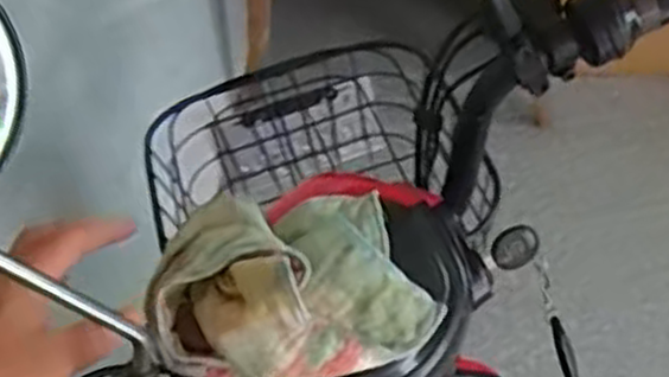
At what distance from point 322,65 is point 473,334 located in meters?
0.752

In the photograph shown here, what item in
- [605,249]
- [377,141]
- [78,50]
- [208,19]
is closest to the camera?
[377,141]

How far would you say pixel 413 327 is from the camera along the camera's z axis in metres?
0.573

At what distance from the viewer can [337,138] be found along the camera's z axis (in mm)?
1128

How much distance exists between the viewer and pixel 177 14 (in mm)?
1518

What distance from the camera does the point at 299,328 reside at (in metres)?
0.547

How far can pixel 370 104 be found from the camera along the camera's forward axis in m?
1.114

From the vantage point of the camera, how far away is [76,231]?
1.870ft

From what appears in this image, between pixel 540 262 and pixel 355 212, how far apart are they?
1.167 metres

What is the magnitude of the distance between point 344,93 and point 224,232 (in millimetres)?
537

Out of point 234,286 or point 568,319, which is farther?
point 568,319

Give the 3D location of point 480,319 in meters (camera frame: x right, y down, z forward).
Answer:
(0.257, 0.230, 1.651)

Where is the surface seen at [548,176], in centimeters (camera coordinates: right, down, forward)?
(42.3, -2.5, 185.5)

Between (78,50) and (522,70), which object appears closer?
(522,70)

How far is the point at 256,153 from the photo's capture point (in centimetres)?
110.4

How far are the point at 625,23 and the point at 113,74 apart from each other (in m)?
0.926

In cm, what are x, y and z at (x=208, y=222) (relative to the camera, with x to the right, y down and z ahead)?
(-7.7, 2.1, 58.8)

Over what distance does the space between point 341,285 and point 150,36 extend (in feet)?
3.130

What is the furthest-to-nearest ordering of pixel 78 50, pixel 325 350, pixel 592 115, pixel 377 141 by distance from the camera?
pixel 592 115, pixel 78 50, pixel 377 141, pixel 325 350

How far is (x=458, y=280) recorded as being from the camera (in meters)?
0.613

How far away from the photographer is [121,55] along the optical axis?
1.364 m

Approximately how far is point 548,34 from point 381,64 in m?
0.520

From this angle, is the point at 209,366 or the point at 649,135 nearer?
the point at 209,366
